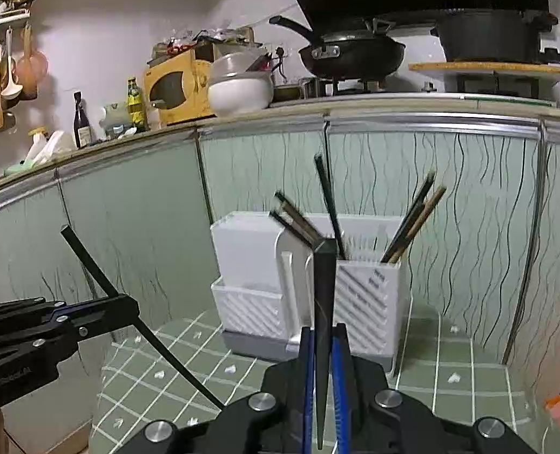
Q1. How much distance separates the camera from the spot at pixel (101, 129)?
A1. Approx. 122.7cm

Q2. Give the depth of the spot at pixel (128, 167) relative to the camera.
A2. Approx. 82.2cm

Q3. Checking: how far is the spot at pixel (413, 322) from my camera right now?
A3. Approx. 45.8cm

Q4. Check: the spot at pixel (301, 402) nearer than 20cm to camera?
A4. Yes

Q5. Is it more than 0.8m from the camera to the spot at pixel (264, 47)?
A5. Yes

